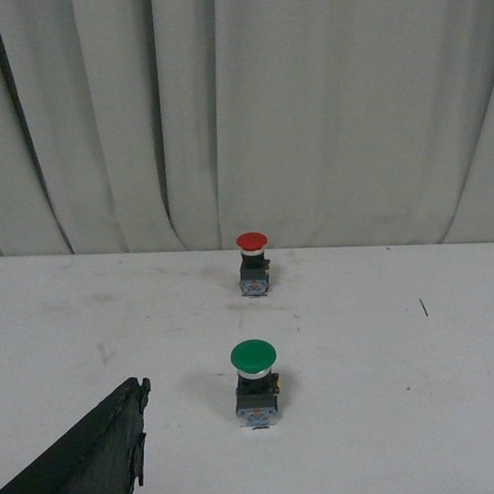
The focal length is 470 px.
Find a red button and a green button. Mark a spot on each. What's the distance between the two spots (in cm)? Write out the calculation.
Red button: at (250, 242), depth ~ 57.9 cm
Green button: at (252, 356), depth ~ 39.7 cm
Offset in the image plane ~ 11.0 cm
Depth offset = 57.9 - 39.7 = 18.2 cm
Straight-line distance = sqrt(offset in the image plane**2 + depth offset**2) = sqrt(11.0**2 + 18.2**2) = 21.3 cm
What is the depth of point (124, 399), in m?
0.09
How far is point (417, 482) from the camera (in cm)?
37.6
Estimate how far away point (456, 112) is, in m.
0.60
